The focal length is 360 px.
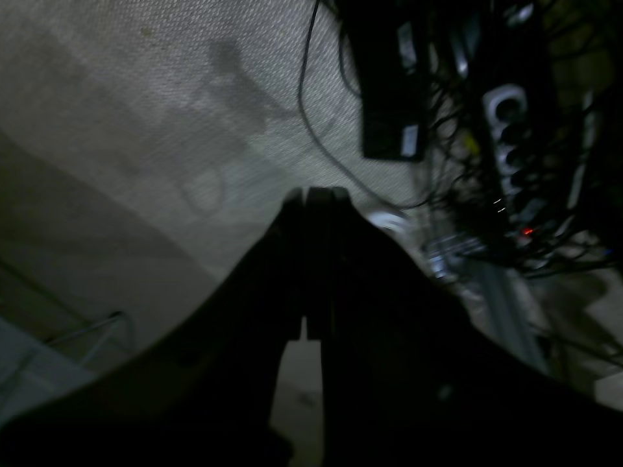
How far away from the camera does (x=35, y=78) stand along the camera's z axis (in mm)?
376

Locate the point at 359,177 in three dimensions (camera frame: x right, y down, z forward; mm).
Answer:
(54, -62, 393)

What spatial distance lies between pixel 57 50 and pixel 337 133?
0.893ft

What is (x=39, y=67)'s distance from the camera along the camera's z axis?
369mm

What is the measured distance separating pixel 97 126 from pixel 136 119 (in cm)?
4.8

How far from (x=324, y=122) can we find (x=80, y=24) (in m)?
0.231

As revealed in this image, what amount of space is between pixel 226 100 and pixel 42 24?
0.169 metres

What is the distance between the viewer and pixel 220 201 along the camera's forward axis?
1.458 ft

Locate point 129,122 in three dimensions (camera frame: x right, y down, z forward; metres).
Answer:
(-0.189, -0.116, 0.394)

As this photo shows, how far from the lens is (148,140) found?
404mm

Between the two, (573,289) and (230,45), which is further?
(573,289)

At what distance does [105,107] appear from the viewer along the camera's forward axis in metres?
0.386

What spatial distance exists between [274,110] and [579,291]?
0.458 m

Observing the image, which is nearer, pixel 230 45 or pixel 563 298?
pixel 230 45

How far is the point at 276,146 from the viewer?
1.263ft

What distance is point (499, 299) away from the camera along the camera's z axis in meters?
0.394

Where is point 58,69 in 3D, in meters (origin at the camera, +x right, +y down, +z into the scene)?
(-0.243, -0.159, 0.368)

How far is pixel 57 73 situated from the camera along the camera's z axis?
0.370 meters

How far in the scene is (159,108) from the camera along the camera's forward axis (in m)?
0.377

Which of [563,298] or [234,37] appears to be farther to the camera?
[563,298]

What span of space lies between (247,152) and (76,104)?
17.7 centimetres
